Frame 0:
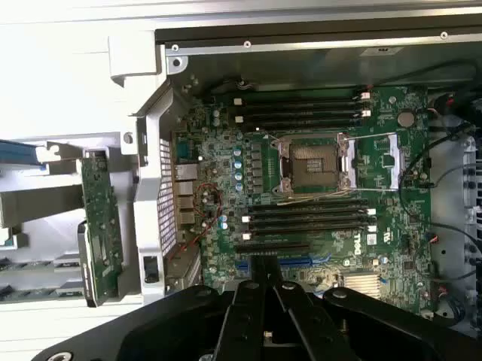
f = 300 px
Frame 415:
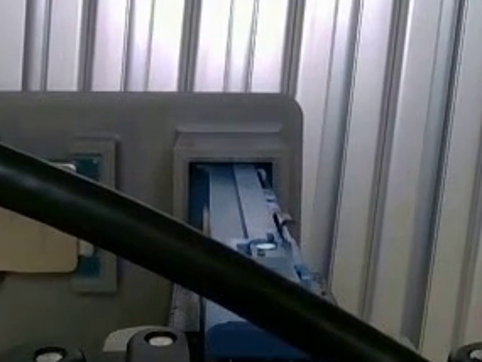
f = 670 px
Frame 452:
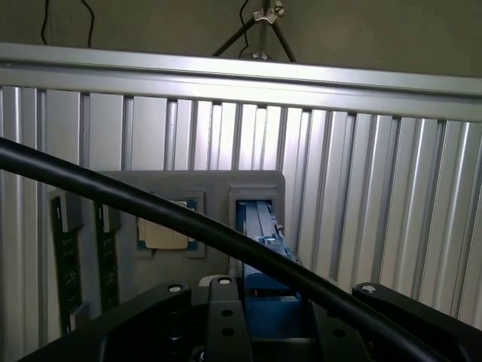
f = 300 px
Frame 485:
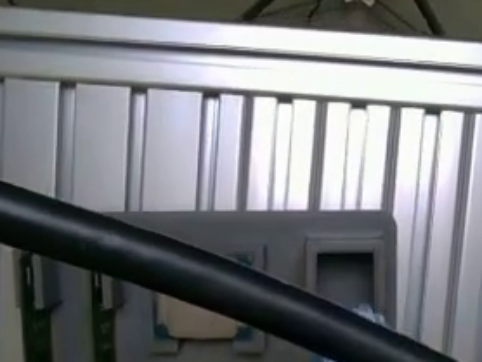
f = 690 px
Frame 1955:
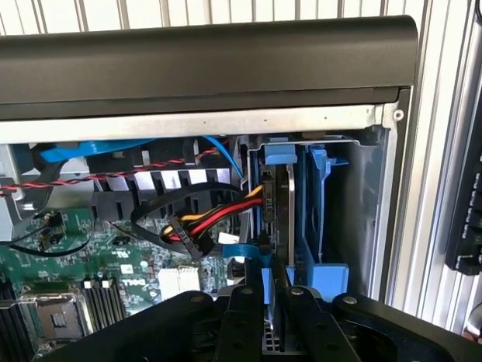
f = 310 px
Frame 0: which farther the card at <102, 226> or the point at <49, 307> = The point at <49, 307>.
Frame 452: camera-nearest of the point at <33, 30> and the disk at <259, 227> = The disk at <259, 227>.
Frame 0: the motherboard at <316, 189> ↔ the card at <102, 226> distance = 248 mm.
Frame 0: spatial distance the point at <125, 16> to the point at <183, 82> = 182 mm.
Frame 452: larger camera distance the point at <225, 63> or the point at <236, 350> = The point at <225, 63>.
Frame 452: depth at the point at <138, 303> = 92 mm.
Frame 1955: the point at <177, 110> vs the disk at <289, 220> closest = The point at <177, 110>.
